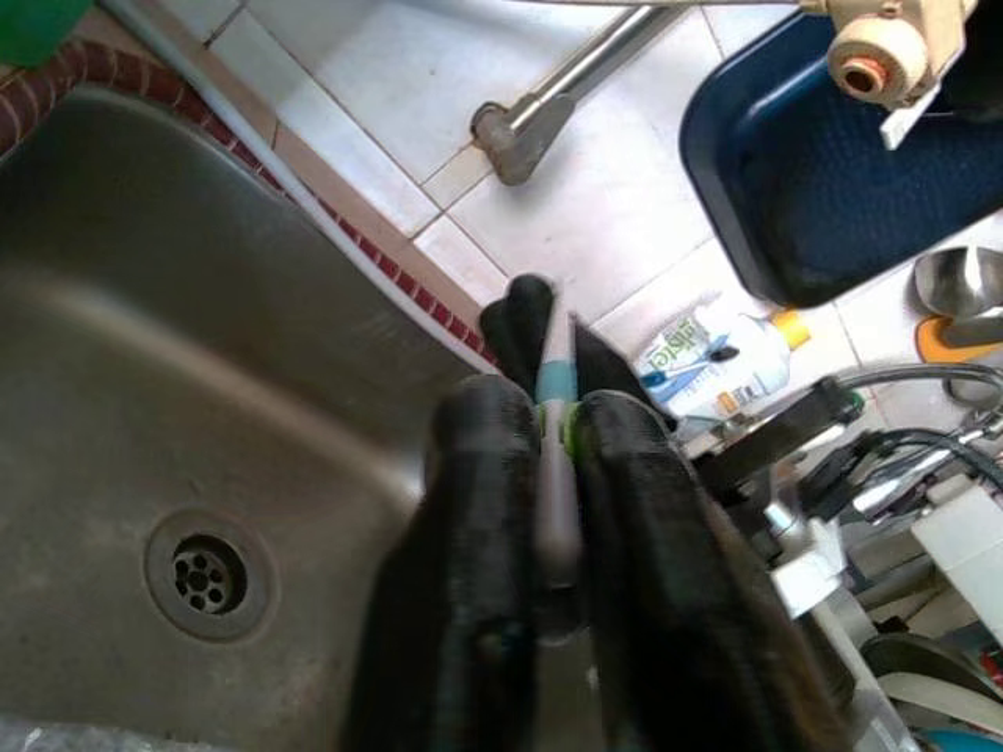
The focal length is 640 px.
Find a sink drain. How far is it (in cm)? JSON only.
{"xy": [210, 583], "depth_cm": 37.9}
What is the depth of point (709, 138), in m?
0.491
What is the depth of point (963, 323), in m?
0.655
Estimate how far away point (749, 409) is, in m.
0.657
